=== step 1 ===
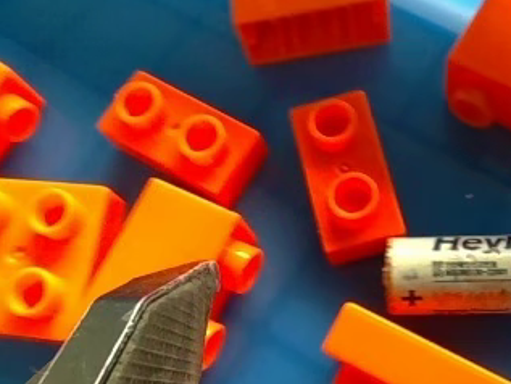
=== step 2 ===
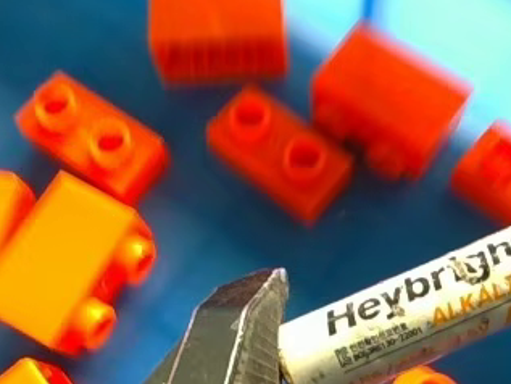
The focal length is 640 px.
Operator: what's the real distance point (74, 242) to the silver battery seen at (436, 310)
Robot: Close to 7.9 cm.
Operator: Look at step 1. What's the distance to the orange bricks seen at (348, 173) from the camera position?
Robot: Roughly 12.3 cm from the viewpoint.
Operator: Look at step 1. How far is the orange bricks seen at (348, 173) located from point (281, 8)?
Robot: I get 4.0 cm.
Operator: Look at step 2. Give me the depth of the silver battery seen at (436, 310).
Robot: It's 8.9 cm away.
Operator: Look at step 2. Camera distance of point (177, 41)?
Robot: Around 15.2 cm.
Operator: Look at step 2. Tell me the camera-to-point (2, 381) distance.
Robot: It's roughly 12.7 cm from the lens.
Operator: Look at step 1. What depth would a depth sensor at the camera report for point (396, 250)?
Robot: Its depth is about 11.5 cm.
